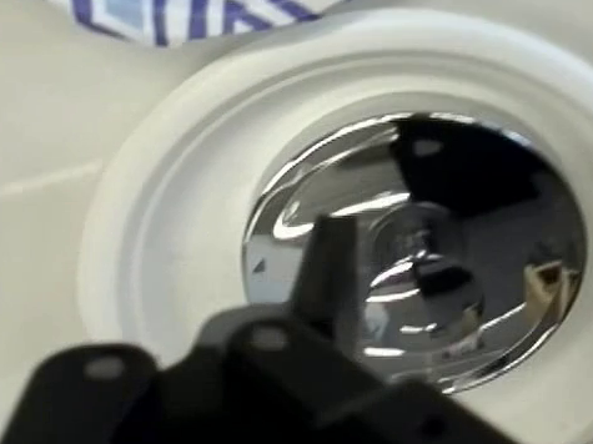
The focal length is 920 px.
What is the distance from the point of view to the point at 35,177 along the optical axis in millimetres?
341

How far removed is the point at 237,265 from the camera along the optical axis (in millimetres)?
358

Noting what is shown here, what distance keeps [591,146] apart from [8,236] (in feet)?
0.707

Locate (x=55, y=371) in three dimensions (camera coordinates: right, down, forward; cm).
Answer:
(-2.7, 1.7, 11.3)

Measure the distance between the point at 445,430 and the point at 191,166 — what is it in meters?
0.249

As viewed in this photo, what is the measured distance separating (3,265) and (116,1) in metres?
0.140

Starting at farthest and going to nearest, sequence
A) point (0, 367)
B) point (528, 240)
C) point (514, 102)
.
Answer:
1. point (0, 367)
2. point (528, 240)
3. point (514, 102)

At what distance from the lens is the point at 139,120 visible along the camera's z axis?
12.90 inches

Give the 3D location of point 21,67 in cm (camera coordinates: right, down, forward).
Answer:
(-9.0, -5.2, 31.9)

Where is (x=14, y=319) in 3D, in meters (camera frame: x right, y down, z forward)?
(-0.106, 0.037, 0.376)

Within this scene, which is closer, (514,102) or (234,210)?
(514,102)

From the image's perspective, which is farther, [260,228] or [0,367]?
[0,367]

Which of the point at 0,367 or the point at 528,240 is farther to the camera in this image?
the point at 0,367

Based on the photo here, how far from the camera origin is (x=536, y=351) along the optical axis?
36.8 cm

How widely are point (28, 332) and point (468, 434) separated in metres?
0.313

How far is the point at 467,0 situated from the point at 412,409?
0.230 metres

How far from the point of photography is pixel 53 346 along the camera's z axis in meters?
0.382

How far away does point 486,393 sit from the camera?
0.380 m

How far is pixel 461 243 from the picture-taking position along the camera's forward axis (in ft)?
1.129

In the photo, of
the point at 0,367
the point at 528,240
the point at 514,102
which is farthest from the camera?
the point at 0,367

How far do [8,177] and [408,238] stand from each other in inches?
5.70

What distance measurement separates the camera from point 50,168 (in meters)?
0.339

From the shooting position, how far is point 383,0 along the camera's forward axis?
0.299 m
